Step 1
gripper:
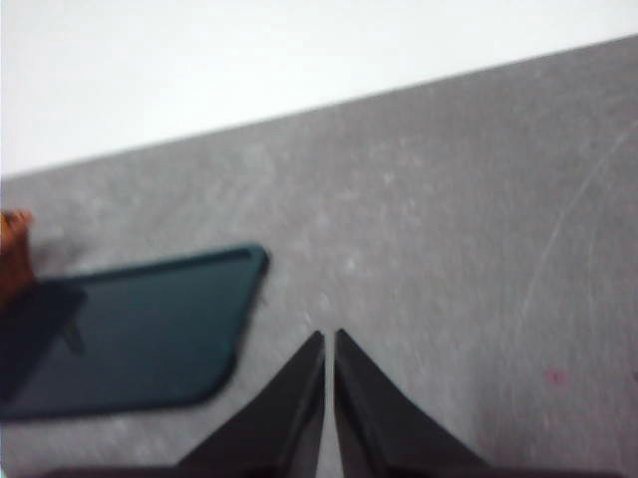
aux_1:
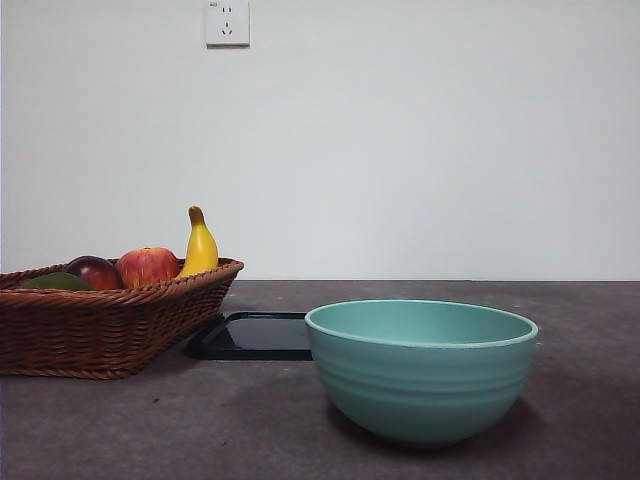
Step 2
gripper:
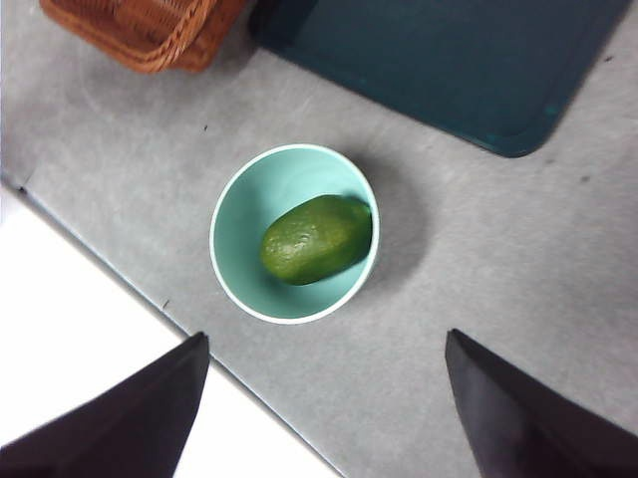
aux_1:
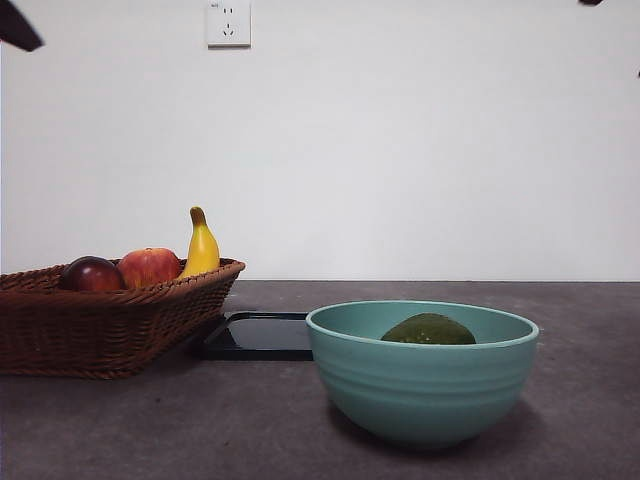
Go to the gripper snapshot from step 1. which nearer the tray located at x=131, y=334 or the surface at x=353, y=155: tray located at x=131, y=334
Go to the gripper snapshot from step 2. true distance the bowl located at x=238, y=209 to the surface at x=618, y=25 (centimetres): 28.7
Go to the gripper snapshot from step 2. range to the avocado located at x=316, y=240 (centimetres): 29.2
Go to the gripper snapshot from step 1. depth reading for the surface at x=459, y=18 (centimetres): 60.2
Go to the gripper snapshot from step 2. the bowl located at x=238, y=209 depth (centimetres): 32.6
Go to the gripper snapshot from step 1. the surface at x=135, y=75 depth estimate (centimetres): 69.7
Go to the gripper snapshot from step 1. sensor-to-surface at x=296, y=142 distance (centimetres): 60.5
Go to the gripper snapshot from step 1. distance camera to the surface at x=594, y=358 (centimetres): 23.5
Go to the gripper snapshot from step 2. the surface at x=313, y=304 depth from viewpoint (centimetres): 30.5
